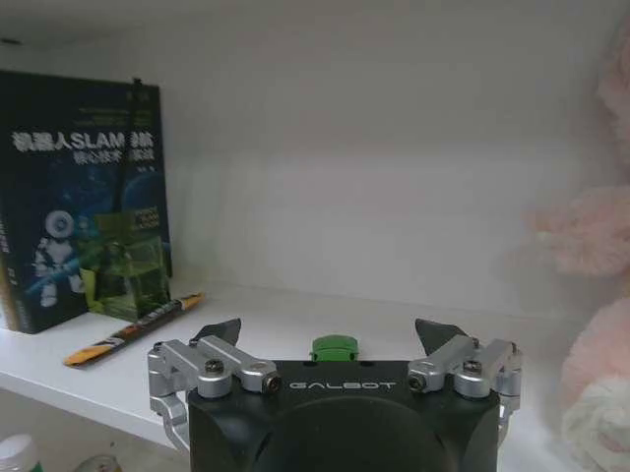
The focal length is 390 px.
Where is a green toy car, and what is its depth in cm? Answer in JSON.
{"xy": [334, 346], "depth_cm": 29.1}
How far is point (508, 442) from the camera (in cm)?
22.4
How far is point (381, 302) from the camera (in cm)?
42.3
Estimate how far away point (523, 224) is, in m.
0.349
